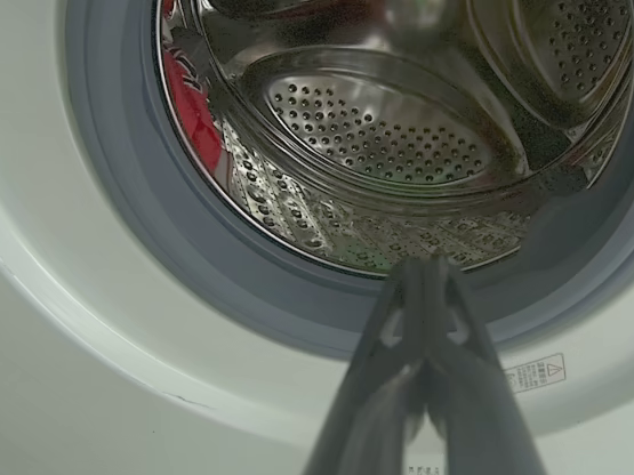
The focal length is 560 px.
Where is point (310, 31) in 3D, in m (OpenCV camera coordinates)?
(-0.007, -0.236, 0.665)

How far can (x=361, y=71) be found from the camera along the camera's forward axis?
674mm

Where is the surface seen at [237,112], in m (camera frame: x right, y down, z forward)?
(-0.095, -0.152, 0.727)

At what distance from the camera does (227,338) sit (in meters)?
0.419

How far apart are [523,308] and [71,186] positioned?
0.946ft

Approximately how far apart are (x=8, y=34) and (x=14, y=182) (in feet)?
0.296

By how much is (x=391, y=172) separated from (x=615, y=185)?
0.434m

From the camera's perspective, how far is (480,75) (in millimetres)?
646

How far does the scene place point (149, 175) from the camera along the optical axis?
0.364 metres

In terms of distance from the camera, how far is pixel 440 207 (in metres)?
0.741

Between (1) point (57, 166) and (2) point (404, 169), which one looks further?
(2) point (404, 169)

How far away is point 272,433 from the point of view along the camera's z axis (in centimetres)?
43.6

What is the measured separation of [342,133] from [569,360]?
43.7 cm

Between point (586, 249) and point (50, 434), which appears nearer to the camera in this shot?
point (586, 249)

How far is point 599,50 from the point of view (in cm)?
58.6

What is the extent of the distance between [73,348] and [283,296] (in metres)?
0.144

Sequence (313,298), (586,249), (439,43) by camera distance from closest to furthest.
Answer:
(586,249)
(313,298)
(439,43)

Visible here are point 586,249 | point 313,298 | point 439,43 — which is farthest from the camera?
point 439,43

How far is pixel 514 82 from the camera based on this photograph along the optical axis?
0.639 meters

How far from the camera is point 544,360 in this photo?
1.215ft

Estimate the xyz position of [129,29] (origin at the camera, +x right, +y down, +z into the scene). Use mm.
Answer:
(-98, -111, 326)

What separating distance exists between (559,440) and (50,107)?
0.385 meters

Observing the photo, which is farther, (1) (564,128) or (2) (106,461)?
(1) (564,128)
